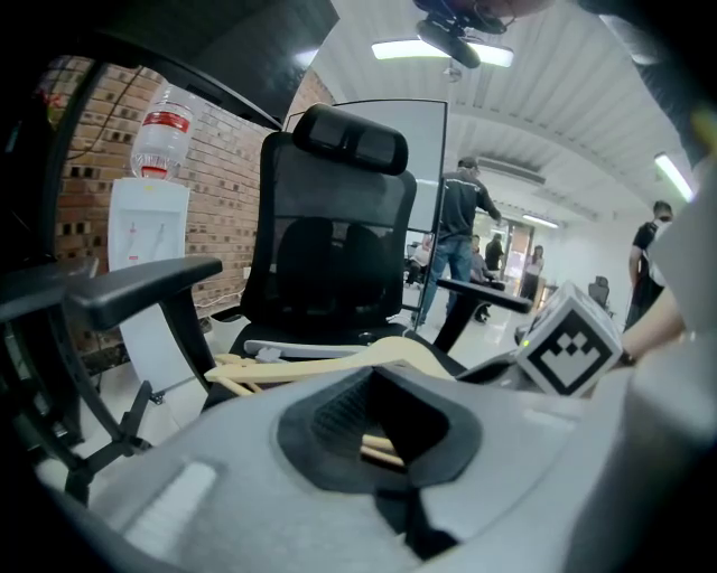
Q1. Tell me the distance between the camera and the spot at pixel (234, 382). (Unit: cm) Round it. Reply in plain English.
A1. The spot at pixel (234, 382) sits about 14cm away.

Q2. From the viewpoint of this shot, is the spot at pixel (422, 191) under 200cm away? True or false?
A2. True

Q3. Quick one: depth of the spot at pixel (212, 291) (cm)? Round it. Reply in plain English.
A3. The spot at pixel (212, 291) sits about 88cm away.

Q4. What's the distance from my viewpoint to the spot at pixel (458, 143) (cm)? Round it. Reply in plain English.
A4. That's 206cm.

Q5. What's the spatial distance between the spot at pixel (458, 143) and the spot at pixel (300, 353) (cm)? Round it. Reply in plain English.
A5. Looks like 346cm.

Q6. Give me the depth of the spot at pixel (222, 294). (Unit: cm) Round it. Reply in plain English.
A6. I'd say 95cm.

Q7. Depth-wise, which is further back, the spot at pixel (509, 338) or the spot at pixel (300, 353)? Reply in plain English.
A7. Probably the spot at pixel (509, 338).

